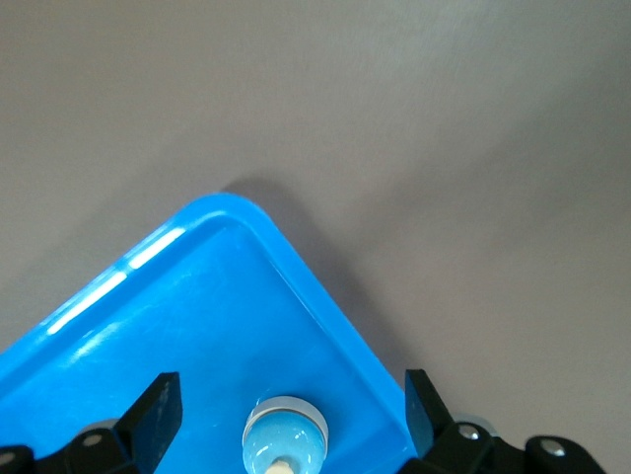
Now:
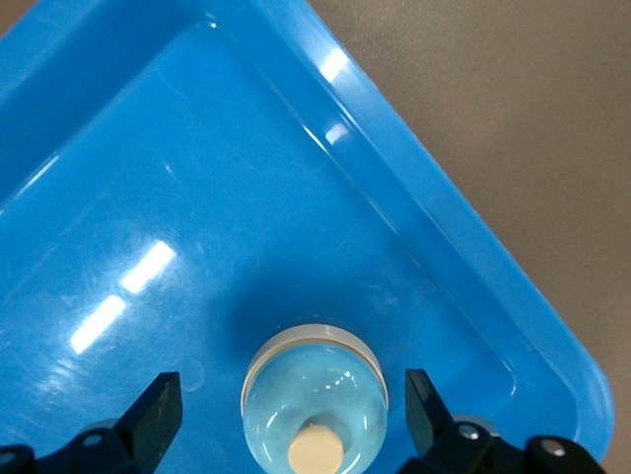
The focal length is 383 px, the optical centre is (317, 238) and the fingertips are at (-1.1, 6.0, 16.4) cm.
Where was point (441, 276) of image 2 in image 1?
[366, 380]
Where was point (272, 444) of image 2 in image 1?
[257, 469]
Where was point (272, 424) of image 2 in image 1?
[258, 457]
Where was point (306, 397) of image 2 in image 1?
[277, 444]
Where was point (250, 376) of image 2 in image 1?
[248, 425]
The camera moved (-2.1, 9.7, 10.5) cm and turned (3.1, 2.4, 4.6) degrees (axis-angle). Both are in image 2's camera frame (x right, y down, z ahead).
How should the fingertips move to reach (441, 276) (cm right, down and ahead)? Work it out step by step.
Match in image 1: (366, 380)
Lens distortion: small
Corrected for the turn = (366, 380) rotated by (-3.1, -2.4, -4.6) degrees = (363, 399)
Disparity in y = 399 − 276 = 123 px
Pixels from centre = 399 − 238 = 161 px
Depth = (focal length × move down − pixels from centre × move ahead) ÷ disparity = (383 × 9.7 − 161 × 10.5) ÷ 123 = (3715.1 − 1690.5) ÷ 123 = 2024.6 ÷ 123 = 16.5 cm
Right of the camera = (x − centre x) × depth ÷ focal length = (441 − 317) × 16.5 ÷ 383 = 5.3 cm
Down from the camera = (y − centre y) × depth ÷ focal length = (276 − 238) × 16.5 ÷ 383 = 1.6 cm
From the fingertips = (right, down, depth) − fingertips = (5.3, 1.6, 16.5) − (-1.1, 6.0, 16.4) = (6.4, -4.4, 0.1) cm
Between the fingers? no
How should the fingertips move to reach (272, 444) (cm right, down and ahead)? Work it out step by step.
Match in image 1: (257, 469)
Lens distortion: small
Corrected for the turn = (257, 469) rotated by (-3.1, -2.4, -4.6) degrees = (258, 505)
Disparity in y = 505 − 444 = 61 px
Pixels from centre = 505 − 238 = 267 px
Depth = (focal length × move down − pixels from centre × move ahead) ÷ disparity = (383 × 9.7 − 267 × 10.5) ÷ 61 = (3715.1 − 2803.5) ÷ 61 = 911.6 ÷ 61 = 14.9 cm
Right of the camera = (x − centre x) × depth ÷ focal length = (272 − 317) × 14.9 ÷ 383 = -1.8 cm
Down from the camera = (y − centre y) × depth ÷ focal length = (444 − 238) × 14.9 ÷ 383 = 8.0 cm
From the fingertips = (right, down, depth) − fingertips = (-1.8, 8.0, 14.9) − (-1.1, 6.0, 16.4) = (-0.7, 2.0, -1.5) cm
Between the fingers? no
